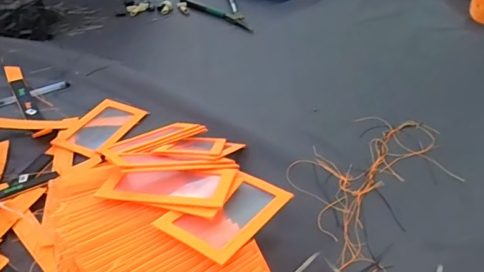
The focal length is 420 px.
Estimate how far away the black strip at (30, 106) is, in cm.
55.9
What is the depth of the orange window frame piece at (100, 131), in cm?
51.6
